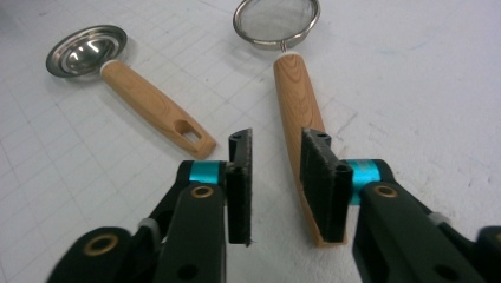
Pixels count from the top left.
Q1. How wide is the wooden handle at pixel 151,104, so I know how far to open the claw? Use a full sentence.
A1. The true width of the wooden handle at pixel 151,104 is 2.2 centimetres.

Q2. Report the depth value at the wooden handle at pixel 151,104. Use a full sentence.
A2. From the viewpoint of this photo, the wooden handle at pixel 151,104 is 17.5 centimetres away.

